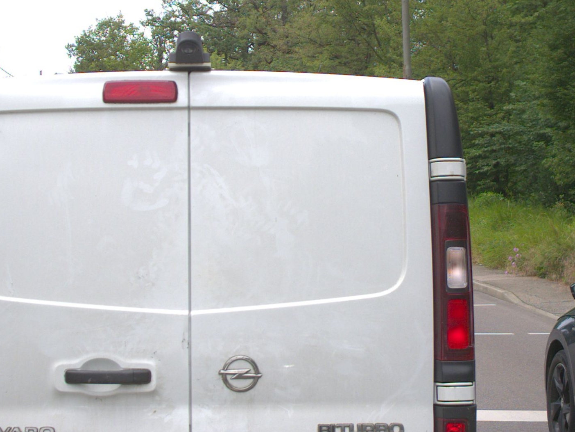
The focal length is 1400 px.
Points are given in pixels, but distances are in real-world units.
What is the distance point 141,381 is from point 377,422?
2.42 ft

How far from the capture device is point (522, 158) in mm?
39683

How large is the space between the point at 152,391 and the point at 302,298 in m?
0.53

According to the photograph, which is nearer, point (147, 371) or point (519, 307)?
point (147, 371)

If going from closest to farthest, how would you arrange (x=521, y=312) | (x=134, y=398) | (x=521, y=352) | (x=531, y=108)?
(x=134, y=398) → (x=521, y=352) → (x=521, y=312) → (x=531, y=108)

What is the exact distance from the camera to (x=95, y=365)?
4.21 m

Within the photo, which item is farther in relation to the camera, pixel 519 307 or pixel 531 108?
pixel 531 108

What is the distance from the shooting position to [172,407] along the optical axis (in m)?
4.27

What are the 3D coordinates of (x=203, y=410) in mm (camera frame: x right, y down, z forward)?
(-253, 583, 4237)

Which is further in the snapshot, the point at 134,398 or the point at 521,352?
the point at 521,352

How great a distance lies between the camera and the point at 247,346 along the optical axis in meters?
4.25

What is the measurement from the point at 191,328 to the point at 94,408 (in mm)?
375

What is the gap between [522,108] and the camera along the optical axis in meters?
38.8

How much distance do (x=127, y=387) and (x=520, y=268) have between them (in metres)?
22.8

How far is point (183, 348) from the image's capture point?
14.0ft

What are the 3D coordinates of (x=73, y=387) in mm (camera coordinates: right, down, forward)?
(-649, 518, 4250)

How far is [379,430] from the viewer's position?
4297 millimetres

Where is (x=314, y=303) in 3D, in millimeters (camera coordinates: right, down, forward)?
(81, 266, 4278)

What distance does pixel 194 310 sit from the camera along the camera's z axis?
4.30 metres

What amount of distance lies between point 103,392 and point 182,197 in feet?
2.09

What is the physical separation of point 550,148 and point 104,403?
34573mm

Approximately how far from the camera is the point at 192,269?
4.25 meters

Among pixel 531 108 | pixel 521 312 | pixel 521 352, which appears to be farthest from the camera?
pixel 531 108
